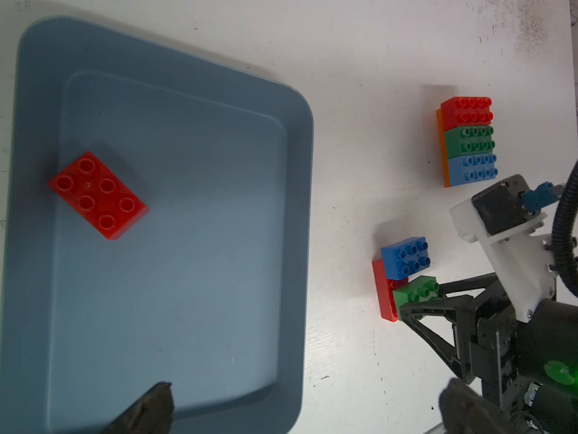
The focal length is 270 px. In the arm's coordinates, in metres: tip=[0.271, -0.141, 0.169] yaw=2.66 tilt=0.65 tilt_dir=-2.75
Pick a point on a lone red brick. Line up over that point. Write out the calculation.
Lone red brick: pixel (98, 195)
Going straight down, the gripper lands at: (229, 302)
Offset right in the image ~ -0.089 m
Offset up in the image ~ 0.079 m
Image right, in the arm's axes = (cos(yaw), sin(yaw)) = (cos(2.66), sin(2.66)) = (-0.886, 0.463)
Image up, in the arm's axes = (-sin(yaw), cos(yaw)) = (-0.463, -0.886)
Move = offset right * image right + offset up * image up = -0.089 * (-0.886, 0.463) + 0.079 * (-0.463, -0.886) = (0.042, -0.111) m
Goal = tip + move = (0.271, -0.141) + (0.042, -0.111) = (0.313, -0.252) m
Length of the move = sqrt(0.042**2 + (-0.111)**2) = 0.119 m
Lined up to begin with (within 0.02 m)? 0.119 >= 0.02, so no
